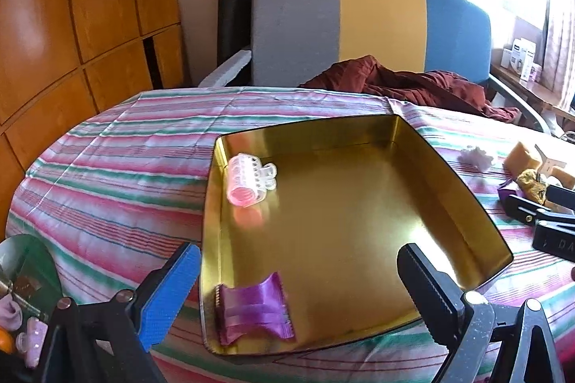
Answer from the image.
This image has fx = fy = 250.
A gripper closing on the pink roller near (246,179) needs an opening of about 2.5 inches.
A string stretched from the gold tray near (440,181) to the pink roller near (246,179) would measure 9.6 inches.
